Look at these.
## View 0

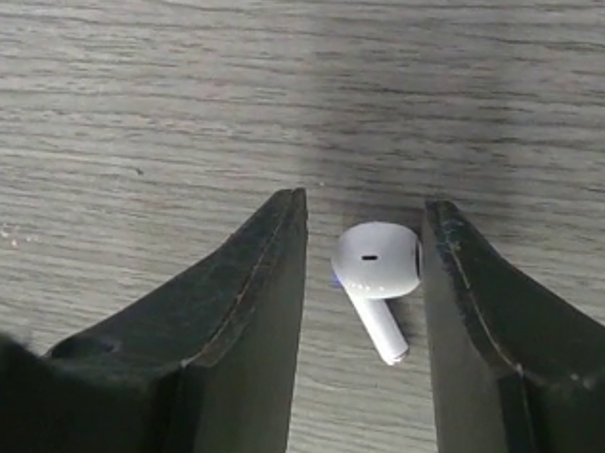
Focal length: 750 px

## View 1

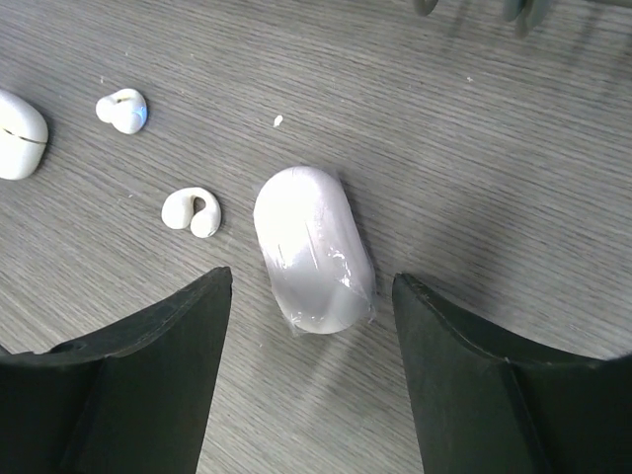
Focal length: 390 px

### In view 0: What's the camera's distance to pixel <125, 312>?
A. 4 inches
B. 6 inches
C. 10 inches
A

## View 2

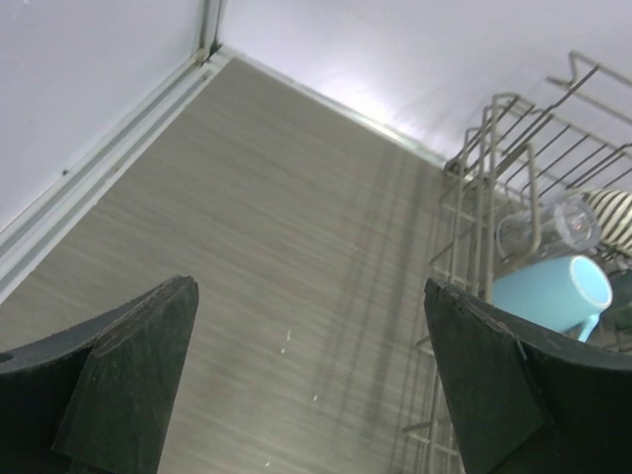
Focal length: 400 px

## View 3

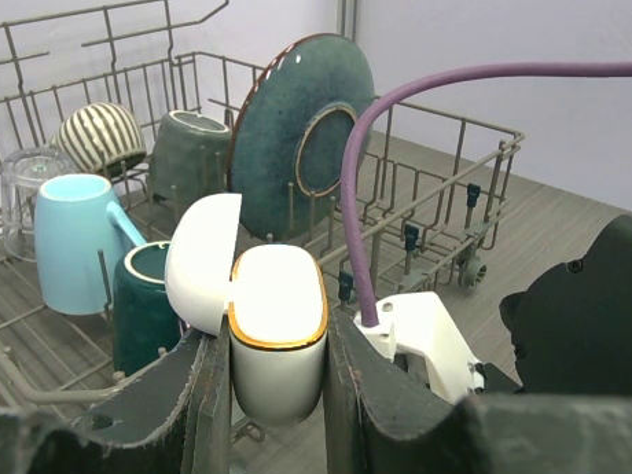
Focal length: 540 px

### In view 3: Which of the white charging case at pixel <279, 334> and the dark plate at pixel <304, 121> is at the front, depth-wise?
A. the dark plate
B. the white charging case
B

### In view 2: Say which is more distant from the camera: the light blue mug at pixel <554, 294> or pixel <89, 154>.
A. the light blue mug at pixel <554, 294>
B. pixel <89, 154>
B

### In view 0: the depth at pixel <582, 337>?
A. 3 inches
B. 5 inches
A

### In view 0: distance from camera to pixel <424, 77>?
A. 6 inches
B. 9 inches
A

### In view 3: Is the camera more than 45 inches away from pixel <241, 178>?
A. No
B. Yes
A

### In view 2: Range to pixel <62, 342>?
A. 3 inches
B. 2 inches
A

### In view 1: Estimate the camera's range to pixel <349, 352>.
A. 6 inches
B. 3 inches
A

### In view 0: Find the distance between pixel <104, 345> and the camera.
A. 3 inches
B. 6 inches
A

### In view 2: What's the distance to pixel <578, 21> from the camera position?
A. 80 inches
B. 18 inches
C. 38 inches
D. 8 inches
B

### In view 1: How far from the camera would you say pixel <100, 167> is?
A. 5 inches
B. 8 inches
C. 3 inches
B

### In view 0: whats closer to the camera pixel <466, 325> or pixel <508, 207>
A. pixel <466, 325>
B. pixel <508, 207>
A

